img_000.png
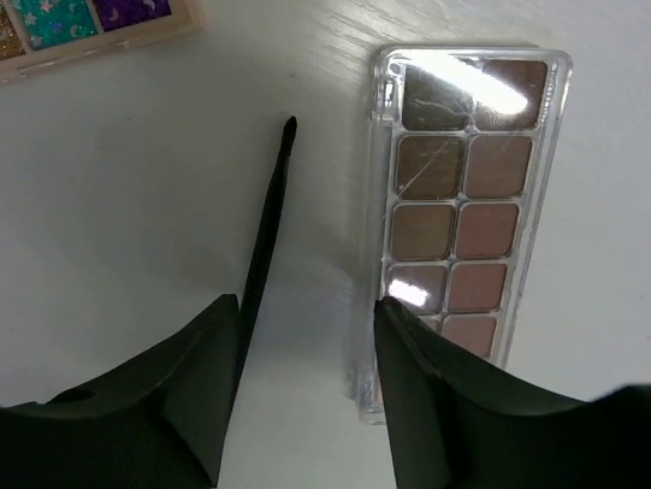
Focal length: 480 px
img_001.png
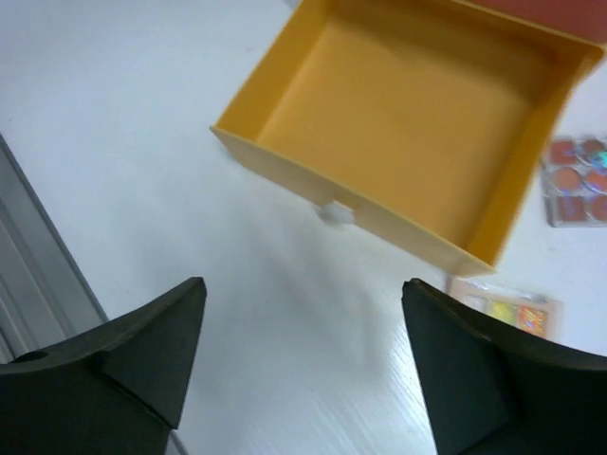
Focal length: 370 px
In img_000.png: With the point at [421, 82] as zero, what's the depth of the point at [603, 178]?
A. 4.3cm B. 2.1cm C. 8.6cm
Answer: B.
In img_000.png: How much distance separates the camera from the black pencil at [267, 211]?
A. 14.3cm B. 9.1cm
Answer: A.
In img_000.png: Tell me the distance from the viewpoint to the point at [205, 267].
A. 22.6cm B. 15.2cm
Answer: B.
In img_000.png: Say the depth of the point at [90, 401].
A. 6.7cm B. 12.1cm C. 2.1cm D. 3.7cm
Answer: A.
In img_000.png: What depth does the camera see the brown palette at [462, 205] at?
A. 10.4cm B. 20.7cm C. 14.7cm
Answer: C.
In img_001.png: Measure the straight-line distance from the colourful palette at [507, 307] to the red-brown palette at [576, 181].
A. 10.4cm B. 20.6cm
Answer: A.
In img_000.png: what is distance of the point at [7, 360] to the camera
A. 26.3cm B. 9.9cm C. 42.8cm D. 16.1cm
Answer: D.
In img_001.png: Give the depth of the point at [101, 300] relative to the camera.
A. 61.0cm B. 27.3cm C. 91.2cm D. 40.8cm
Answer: B.
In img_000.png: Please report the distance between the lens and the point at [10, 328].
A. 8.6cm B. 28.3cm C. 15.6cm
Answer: C.
